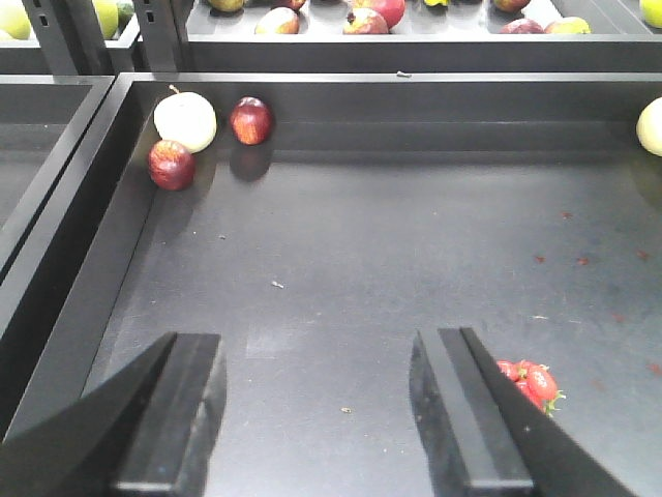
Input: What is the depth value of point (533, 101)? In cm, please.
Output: About 76.4 cm.
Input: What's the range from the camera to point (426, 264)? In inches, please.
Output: About 23.1 in.
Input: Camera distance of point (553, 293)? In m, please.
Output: About 0.555 m.
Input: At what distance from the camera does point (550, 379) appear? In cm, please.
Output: About 42.5 cm.
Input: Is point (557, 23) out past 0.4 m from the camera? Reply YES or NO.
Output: YES.
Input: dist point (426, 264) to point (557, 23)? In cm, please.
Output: About 55.3 cm.
